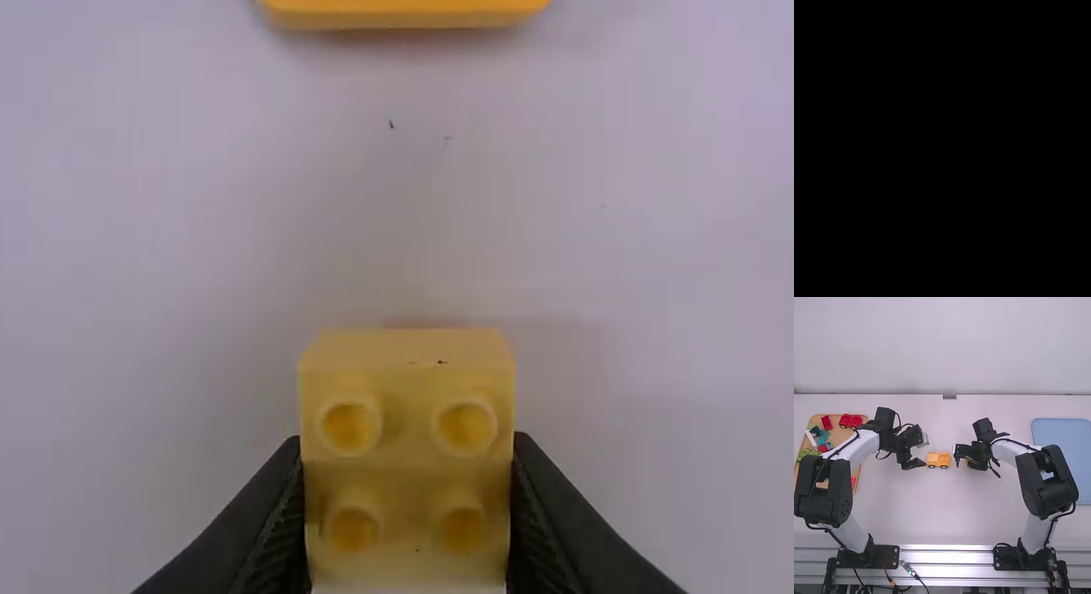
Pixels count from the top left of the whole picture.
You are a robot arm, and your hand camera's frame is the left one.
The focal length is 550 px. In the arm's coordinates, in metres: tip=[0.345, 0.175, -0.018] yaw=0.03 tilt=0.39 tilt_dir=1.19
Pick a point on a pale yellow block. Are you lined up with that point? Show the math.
Pale yellow block: pixel (408, 485)
Where the gripper would land: (410, 467)
Error right in the picture ~ -0.003 m
Error up in the picture ~ 0.004 m
Picture right, in the arm's axes = (cos(yaw), sin(yaw)) = (cos(0.03), sin(0.03)) = (1.000, 0.030)
Picture up, in the arm's axes = (-sin(yaw), cos(yaw)) = (-0.030, 1.000)
Move = error right * picture right + error up * picture up = -0.003 * (1.000, 0.030) + 0.004 * (-0.030, 1.000) = (-0.003, 0.004) m
Goal = tip + move = (0.345, 0.175) + (-0.003, 0.004) = (0.342, 0.179) m
Length of the move = sqrt((-0.003)**2 + 0.004**2) = 0.005 m
Lined up (within 0.02 m)? 0.005 < 0.02, so yes
